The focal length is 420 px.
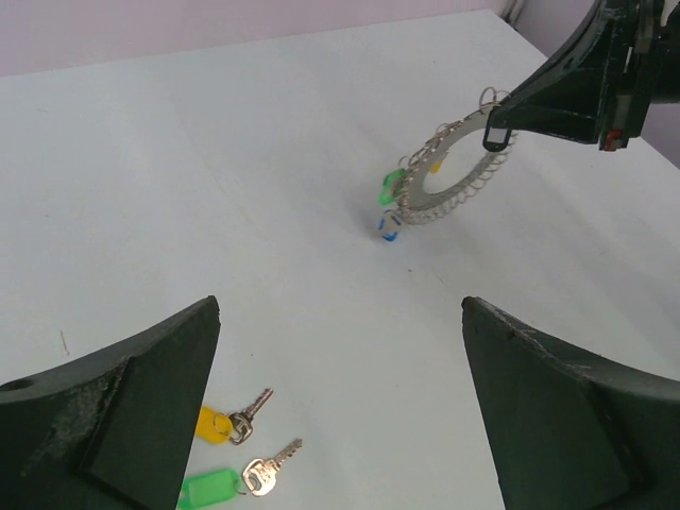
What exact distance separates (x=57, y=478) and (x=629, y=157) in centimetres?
79.0

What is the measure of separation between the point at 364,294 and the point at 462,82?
44.4cm

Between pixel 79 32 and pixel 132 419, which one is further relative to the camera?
pixel 79 32

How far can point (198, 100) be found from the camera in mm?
548

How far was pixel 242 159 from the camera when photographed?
50.6cm

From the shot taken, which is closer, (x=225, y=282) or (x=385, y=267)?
(x=225, y=282)

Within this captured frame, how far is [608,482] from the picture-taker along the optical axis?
2.76 inches

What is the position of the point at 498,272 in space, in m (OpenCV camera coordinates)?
(0.181, 0.017, 0.482)

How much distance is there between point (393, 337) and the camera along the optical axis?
0.41 m

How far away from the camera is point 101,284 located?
1.281 feet

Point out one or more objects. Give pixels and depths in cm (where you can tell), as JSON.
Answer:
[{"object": "yellow-headed key", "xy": [228, 422], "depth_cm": 34.1}, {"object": "ring", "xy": [455, 174]}, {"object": "green-headed key", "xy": [228, 487], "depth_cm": 31.6}]

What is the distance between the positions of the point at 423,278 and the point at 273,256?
0.17m

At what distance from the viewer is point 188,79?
22.29 inches

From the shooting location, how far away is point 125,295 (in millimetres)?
389

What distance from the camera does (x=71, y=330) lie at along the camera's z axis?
363mm

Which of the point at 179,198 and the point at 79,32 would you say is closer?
the point at 179,198

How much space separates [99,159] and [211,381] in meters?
0.29

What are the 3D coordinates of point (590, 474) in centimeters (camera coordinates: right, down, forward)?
(4.4, 3.9, 7.4)
